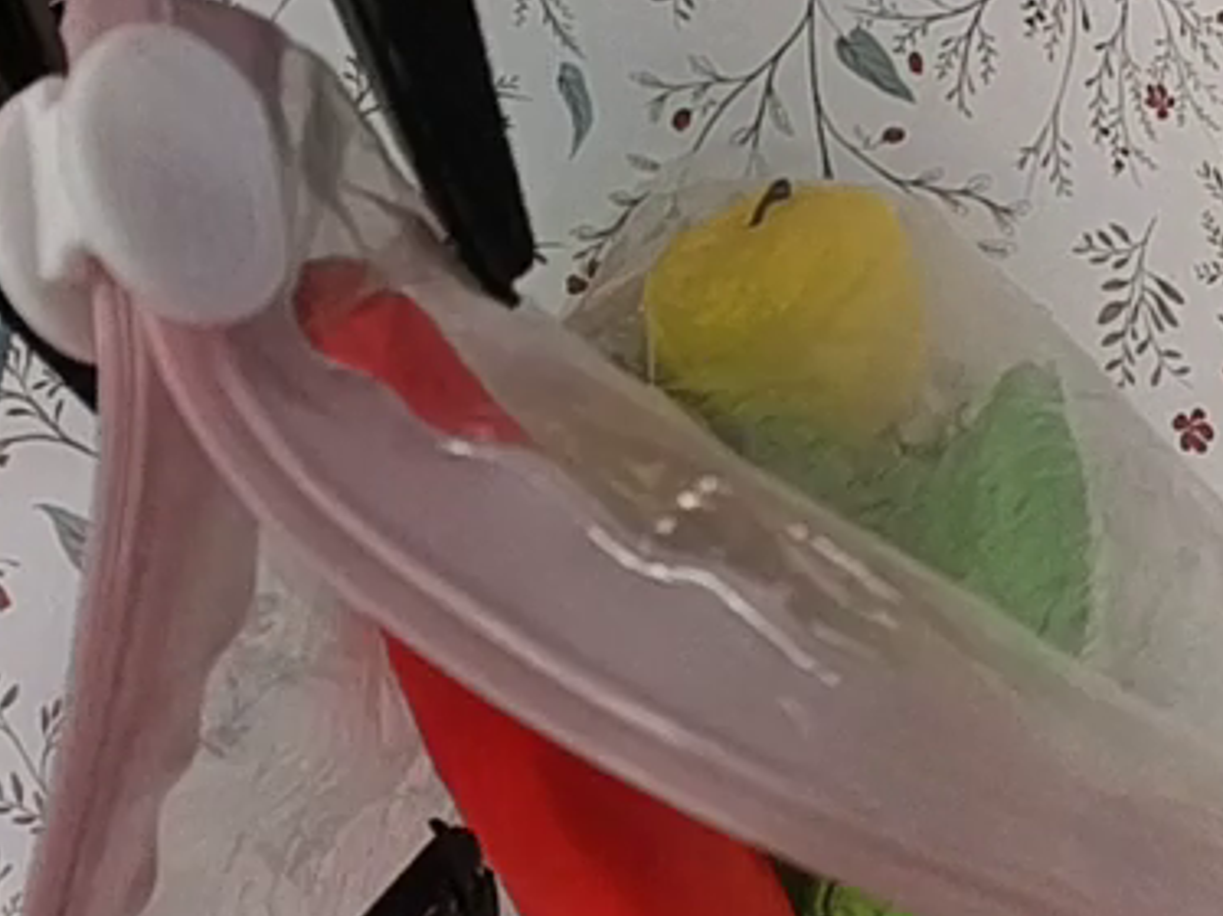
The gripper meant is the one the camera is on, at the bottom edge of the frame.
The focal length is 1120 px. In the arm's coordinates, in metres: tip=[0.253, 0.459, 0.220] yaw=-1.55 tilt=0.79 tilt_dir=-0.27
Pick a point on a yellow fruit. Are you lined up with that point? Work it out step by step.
Yellow fruit: pixel (789, 296)
Spot straight below the gripper: (560, 727)
Offset right in the picture: about 0.048 m
Offset up in the picture: about 0.106 m
Picture right, in the arm's axes = (cos(yaw), sin(yaw)) = (cos(-1.55), sin(-1.55)) = (0.021, -1.000)
Picture up, in the arm's axes = (-sin(yaw), cos(yaw)) = (1.000, 0.021)
Move = offset right * picture right + offset up * picture up = 0.048 * (0.021, -1.000) + 0.106 * (1.000, 0.021) = (0.107, -0.046) m
New position = tip + move = (0.253, 0.459) + (0.107, -0.046) = (0.360, 0.413) m
Length of the move = sqrt(0.107^2 + (-0.046)^2) = 0.116 m
Lined up (within 0.02 m)? 0.116 >= 0.02, so no
